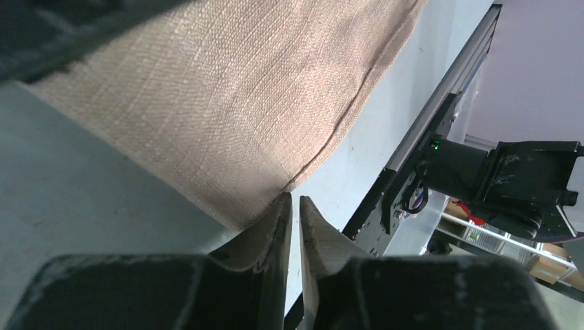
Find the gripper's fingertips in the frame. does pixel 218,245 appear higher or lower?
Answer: lower
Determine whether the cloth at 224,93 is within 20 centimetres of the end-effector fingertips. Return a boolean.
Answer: true
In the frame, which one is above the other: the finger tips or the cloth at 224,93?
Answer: the cloth at 224,93
